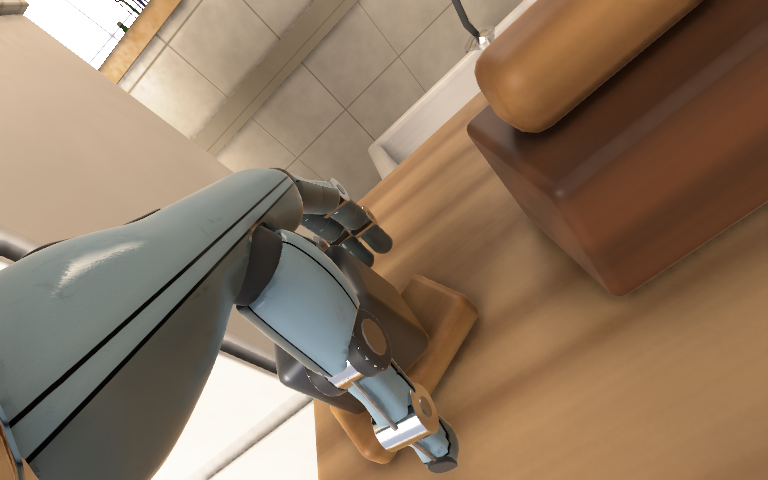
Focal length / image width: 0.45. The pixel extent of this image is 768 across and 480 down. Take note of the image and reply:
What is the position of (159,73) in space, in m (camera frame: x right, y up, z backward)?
(-0.820, 0.608, -1.315)

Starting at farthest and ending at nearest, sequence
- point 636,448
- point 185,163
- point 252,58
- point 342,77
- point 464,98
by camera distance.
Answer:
point 342,77 > point 252,58 > point 464,98 > point 185,163 > point 636,448

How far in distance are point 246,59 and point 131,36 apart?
364 millimetres

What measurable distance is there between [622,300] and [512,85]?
0.111m

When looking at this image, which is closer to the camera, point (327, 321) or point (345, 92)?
point (327, 321)

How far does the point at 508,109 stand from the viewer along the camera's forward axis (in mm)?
132

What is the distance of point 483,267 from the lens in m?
0.227

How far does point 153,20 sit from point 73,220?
1.134 m

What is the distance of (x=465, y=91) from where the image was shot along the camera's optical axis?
4.003ft

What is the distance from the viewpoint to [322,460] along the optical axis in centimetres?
22.5

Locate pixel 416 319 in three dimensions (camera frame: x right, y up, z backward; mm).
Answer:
(18, -43, -196)

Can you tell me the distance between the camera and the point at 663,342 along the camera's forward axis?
0.474 feet

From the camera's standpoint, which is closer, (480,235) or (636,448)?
(636,448)

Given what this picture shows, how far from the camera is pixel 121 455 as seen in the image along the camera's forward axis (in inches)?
2.09

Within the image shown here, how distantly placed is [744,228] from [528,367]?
0.348 feet

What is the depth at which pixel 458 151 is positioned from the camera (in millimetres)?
320

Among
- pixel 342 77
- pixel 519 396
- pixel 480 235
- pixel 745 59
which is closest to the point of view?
pixel 745 59

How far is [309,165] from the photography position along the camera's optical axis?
1.629m

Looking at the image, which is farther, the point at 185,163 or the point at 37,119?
the point at 185,163

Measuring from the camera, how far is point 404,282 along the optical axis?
0.268 meters

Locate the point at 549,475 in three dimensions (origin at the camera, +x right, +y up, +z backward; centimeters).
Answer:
(6.6, -9.5, -14.5)

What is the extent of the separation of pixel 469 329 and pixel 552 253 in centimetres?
6.3

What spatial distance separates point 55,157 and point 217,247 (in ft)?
1.824
